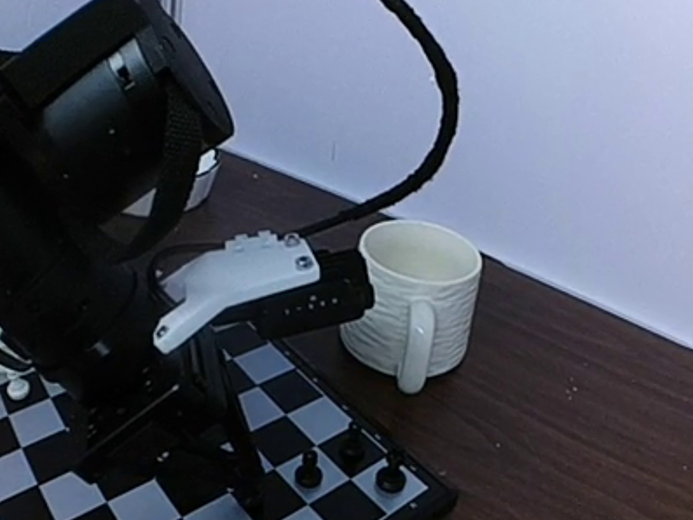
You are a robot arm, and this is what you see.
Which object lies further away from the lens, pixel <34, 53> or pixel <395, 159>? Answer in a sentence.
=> Of pixel <34, 53> and pixel <395, 159>, the more remote from the camera is pixel <395, 159>.
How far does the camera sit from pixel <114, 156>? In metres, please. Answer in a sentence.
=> The range from the camera to pixel <114, 156> is 0.180 m.
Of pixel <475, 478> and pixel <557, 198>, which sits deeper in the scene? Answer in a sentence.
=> Checking pixel <475, 478> against pixel <557, 198>, the farther from the camera turns out to be pixel <557, 198>.
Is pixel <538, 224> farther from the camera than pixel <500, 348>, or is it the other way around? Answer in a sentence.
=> Between pixel <538, 224> and pixel <500, 348>, the greater distance from the camera belongs to pixel <538, 224>.
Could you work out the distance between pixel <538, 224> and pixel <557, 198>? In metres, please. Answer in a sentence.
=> A straight line from pixel <538, 224> to pixel <557, 198> would be 0.037 m long.
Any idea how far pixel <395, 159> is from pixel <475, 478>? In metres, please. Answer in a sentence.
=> The distance from pixel <395, 159> to pixel <475, 478> is 0.409 m.
